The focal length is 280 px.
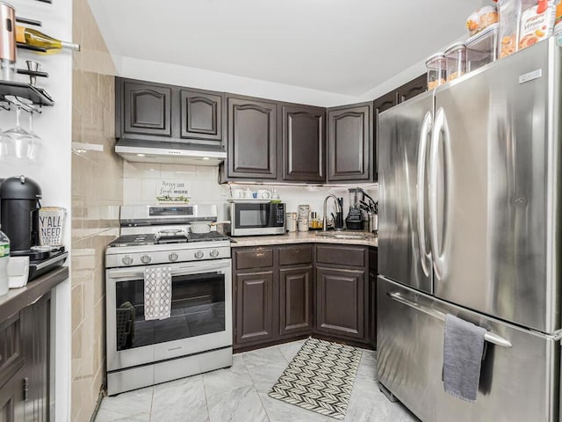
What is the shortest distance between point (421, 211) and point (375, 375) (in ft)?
4.36

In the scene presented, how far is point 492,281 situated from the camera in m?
1.14

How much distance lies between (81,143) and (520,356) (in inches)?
82.7

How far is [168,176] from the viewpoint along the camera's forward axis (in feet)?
8.69

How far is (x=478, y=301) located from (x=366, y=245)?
114cm

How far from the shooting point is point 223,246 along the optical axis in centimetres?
216

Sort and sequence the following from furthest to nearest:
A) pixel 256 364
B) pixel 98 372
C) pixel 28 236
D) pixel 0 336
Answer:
pixel 256 364, pixel 98 372, pixel 28 236, pixel 0 336

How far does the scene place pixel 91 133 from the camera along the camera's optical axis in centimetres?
157

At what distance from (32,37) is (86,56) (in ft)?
1.26

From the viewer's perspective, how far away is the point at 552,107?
953mm

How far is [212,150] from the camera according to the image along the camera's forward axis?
7.75 feet

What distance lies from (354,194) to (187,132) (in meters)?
1.87

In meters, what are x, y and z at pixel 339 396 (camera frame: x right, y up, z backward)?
(0.38, -1.20, -1.81)

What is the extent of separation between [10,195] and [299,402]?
5.99ft

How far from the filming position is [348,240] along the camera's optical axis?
2389 millimetres

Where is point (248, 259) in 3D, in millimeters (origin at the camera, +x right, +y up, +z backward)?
(-269, -399, -2293)

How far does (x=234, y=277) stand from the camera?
7.39 feet

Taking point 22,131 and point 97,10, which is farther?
point 97,10

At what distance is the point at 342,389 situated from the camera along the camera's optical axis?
1.88 m

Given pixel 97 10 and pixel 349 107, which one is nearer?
pixel 97 10

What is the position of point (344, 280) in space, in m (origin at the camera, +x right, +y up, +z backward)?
(0.55, -0.59, -2.41)

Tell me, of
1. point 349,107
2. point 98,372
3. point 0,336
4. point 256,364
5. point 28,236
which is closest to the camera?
point 0,336

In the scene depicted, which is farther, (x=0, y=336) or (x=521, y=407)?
(x=521, y=407)
